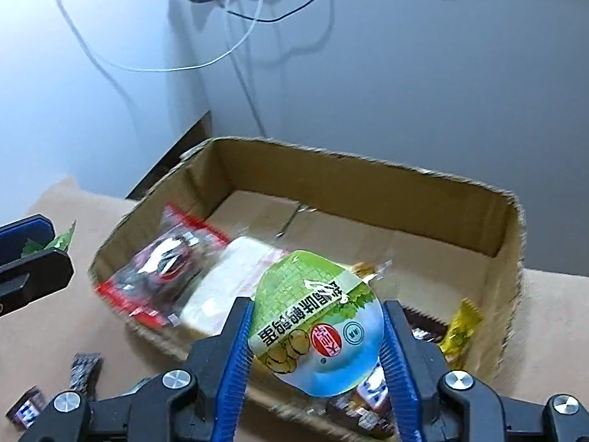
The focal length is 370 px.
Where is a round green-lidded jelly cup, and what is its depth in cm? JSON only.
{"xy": [318, 332], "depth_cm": 10.5}
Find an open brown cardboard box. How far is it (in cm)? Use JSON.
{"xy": [486, 221], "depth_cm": 24.0}
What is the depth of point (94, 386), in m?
0.226
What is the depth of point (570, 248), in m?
0.669
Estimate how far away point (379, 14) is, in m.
0.520
